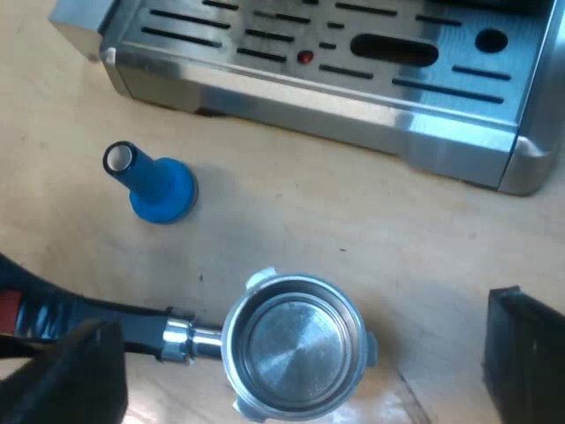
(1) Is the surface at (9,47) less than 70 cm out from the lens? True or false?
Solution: True.
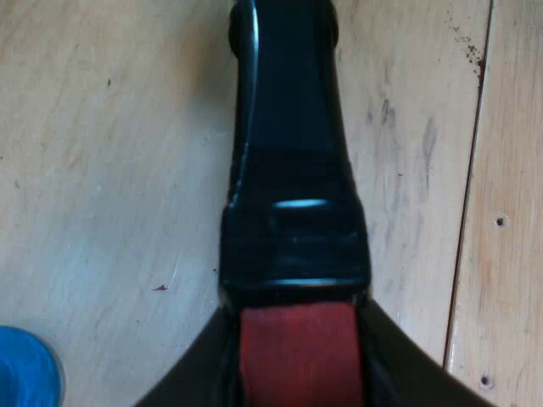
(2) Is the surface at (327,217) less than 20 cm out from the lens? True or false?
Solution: True.
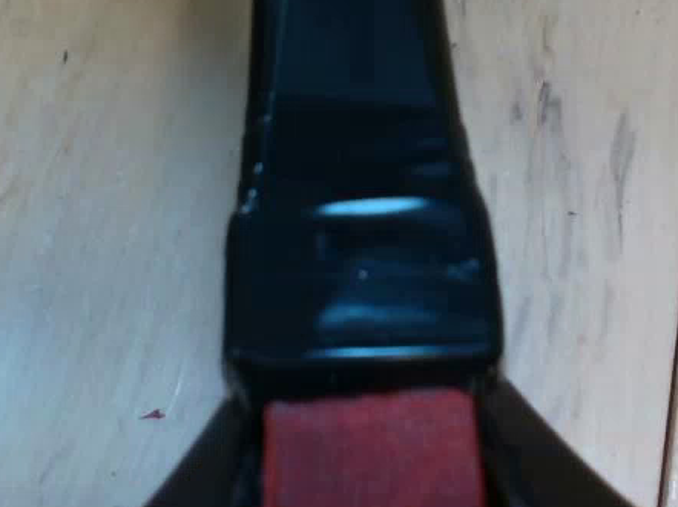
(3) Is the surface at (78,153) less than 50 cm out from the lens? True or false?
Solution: True.
